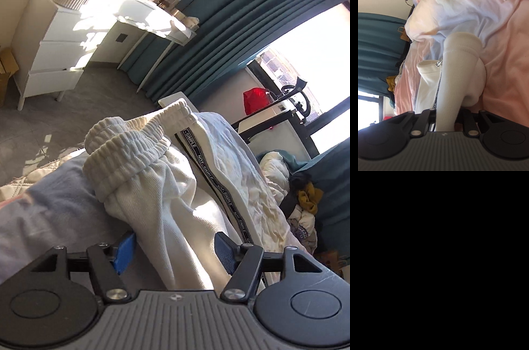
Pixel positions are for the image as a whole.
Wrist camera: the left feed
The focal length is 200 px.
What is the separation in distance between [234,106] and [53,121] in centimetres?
143.7

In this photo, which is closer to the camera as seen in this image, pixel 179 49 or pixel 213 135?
pixel 213 135

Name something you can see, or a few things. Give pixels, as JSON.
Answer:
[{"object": "bed", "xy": [48, 205]}]

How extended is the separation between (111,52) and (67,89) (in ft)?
2.640

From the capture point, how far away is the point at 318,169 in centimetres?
135.3

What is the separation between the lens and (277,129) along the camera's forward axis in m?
1.553

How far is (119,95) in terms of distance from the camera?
1.640 m

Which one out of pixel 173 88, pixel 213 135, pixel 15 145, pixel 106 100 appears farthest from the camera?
pixel 173 88

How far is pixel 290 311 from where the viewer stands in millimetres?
44

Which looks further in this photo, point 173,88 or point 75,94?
point 173,88

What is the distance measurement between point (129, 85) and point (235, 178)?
67.13 inches

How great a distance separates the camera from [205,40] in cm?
148.3

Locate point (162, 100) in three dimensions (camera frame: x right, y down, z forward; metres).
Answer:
(-0.073, -0.427, 1.087)

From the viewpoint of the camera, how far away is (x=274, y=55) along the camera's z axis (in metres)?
1.453

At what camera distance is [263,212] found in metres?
0.622

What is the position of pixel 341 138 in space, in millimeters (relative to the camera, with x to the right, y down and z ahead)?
(1565, -372, 1390)

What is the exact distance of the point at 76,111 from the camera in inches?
47.50

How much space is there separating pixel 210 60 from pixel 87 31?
111.2 cm
